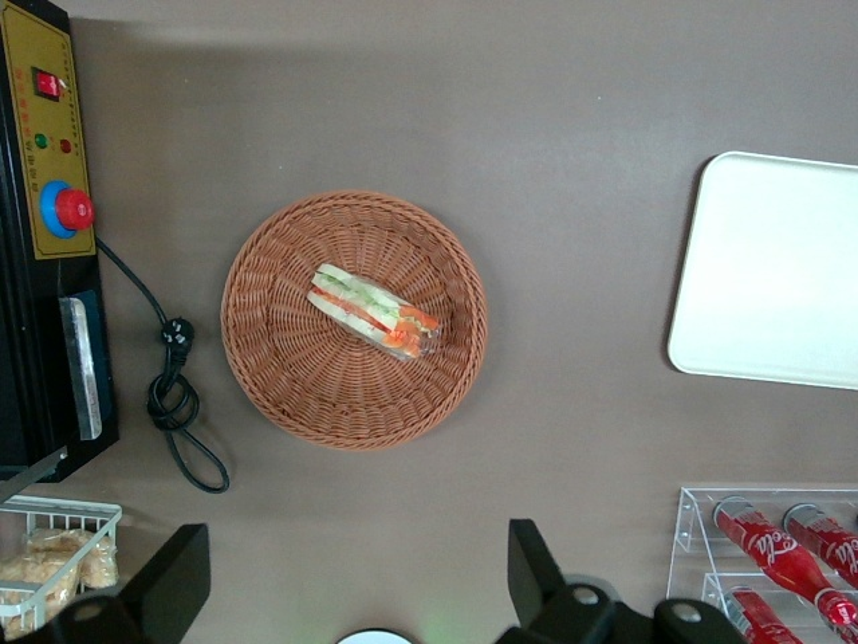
> the basket @ (283, 368) how wide
[mm] Return JSON.
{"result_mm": 296}
> what is distance of the tray @ (770, 274) to the camera
[mm] Return JSON.
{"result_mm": 635}
> How far does the basket @ (283, 368) lie from the point of view of this shot (mm)? Return JSON.
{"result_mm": 614}
